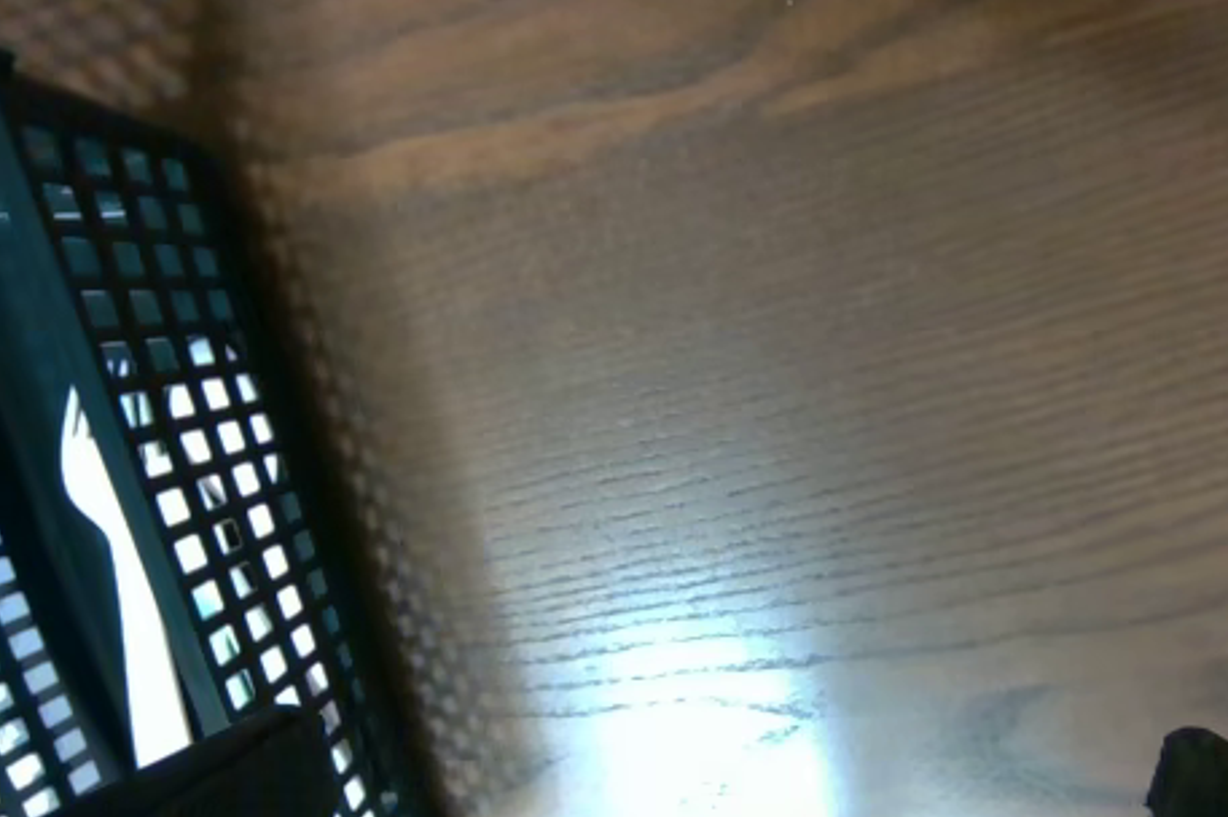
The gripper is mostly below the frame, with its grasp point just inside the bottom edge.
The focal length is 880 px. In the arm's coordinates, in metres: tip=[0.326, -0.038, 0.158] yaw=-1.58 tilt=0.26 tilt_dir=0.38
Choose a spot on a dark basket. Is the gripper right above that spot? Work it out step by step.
Dark basket: at (63, 267)
Where the gripper would land: (793, 476)
Gap right in the image ≈ -0.155 m
Gap up in the image ≈ 0.059 m
Image right, in the arm's axes = (cos(yaw), sin(yaw)) = (cos(-1.58), sin(-1.58)) = (-0.009, -1.000)
Image up, in the arm's axes = (-sin(yaw), cos(yaw)) = (1.000, -0.009)
Move = gap right × image right + gap up × image up = -0.155 × (-0.009, -1.000) + 0.059 × (1.000, -0.009) = (0.060, 0.154) m
Goal = tip + move = (0.326, -0.038) + (0.060, 0.154) = (0.386, 0.116) m
Length of the move = √(0.060² + 0.154²) = 0.165 m
Lined up (within 0.02 m)? 0.165 ≥ 0.02, so no
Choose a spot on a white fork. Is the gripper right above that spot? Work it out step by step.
White fork: at (154, 689)
Where the gripper would land: (793, 476)
Gap right in the image ≈ -0.213 m
Gap up in the image ≈ -0.079 m
Image right, in the arm's axes = (cos(yaw), sin(yaw)) = (cos(-1.58), sin(-1.58)) = (-0.009, -1.000)
Image up, in the arm's axes = (-sin(yaw), cos(yaw)) = (1.000, -0.009)
Move = gap right × image right + gap up × image up = -0.213 × (-0.009, -1.000) + (-0.079) × (1.000, -0.009) = (-0.077, 0.214) m
Goal = tip + move = (0.326, -0.038) + (-0.077, 0.214) = (0.249, 0.176) m
Length of the move = √((-0.077)² + 0.214²) = 0.227 m
Lined up (within 0.02 m)? 0.227 ≥ 0.02, so no
